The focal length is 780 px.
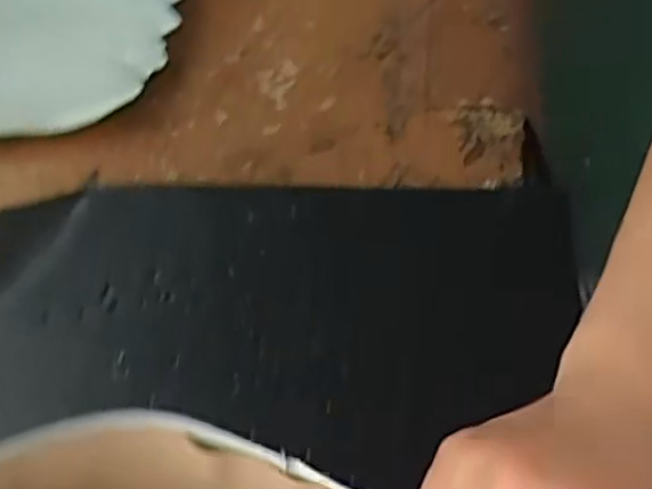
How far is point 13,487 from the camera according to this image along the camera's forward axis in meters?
0.286

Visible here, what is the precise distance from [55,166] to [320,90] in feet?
0.527

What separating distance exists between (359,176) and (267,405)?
0.153 meters

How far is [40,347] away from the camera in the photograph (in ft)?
1.207

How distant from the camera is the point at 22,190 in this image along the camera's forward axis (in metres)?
0.456

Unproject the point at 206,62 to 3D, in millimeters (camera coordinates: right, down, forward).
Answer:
(-75, -117, 508)

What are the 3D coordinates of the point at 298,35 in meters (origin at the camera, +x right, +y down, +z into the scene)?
(-0.017, -0.136, 0.512)

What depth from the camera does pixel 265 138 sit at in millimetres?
457

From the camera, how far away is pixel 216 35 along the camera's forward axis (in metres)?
0.510

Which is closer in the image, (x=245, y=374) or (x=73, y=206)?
(x=245, y=374)

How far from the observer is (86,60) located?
1.579 feet

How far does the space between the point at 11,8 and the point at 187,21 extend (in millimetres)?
103

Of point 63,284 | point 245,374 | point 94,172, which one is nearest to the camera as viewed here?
point 245,374

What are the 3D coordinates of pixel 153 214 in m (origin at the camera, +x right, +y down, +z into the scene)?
(-0.087, -0.015, 0.404)

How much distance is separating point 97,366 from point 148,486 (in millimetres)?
78

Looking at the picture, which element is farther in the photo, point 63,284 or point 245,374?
point 63,284

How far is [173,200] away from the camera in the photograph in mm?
407

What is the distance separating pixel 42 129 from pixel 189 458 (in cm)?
27.0

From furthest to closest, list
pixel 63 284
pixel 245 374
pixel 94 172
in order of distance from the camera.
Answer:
pixel 94 172
pixel 63 284
pixel 245 374

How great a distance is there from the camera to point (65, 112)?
47.5cm

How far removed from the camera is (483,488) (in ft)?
0.693

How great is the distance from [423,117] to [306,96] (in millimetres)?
73
